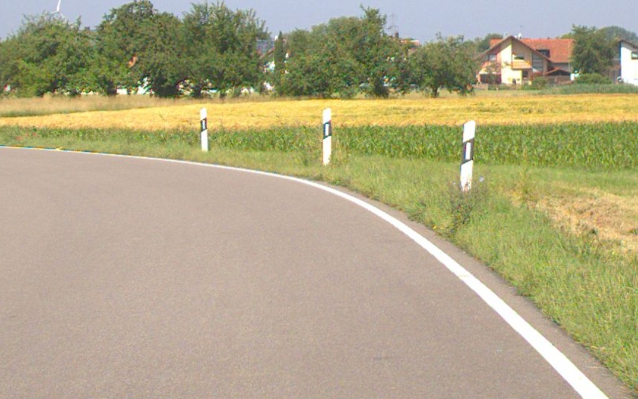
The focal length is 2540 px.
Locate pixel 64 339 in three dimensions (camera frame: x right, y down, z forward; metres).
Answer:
(-1.57, 0.86, 15.75)

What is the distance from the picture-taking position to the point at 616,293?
50.9ft

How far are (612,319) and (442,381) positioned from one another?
220cm

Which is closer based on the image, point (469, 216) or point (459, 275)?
point (459, 275)

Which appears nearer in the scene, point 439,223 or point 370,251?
point 370,251

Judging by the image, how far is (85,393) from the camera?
503 inches

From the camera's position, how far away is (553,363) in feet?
44.1

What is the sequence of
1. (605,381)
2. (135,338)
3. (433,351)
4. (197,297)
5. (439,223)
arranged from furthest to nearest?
(439,223)
(197,297)
(135,338)
(433,351)
(605,381)

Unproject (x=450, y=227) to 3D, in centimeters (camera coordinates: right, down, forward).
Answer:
(132, 27, 2548)

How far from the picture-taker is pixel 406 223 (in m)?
26.7

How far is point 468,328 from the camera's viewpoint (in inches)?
609

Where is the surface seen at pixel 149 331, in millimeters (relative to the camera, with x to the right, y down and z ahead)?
(-1067, 820, 15998)

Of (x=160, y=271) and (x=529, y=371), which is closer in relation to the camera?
(x=529, y=371)

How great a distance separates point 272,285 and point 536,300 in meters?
2.81

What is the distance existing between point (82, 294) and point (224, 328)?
3.55m

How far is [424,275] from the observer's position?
1957cm

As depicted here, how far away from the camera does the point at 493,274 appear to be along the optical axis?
19456 mm

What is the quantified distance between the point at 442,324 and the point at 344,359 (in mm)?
1891

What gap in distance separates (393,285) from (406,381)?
19.9ft

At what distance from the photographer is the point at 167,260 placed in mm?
22737

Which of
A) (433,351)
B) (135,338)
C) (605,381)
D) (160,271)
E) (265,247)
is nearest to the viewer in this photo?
(605,381)

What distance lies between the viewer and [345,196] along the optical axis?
107ft

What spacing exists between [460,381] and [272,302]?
523 centimetres
